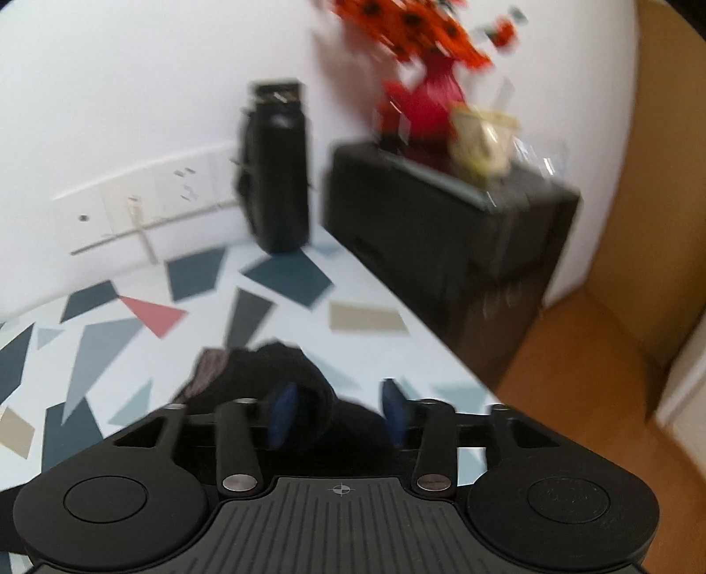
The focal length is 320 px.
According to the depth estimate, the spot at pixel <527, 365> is 51 inches from the camera.
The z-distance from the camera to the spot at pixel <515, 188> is 12 inches.
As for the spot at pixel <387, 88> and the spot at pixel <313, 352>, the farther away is the spot at pixel <387, 88>.
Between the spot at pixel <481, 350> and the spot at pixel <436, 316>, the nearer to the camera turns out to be the spot at pixel <436, 316>.
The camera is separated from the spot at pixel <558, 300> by 63 inches.
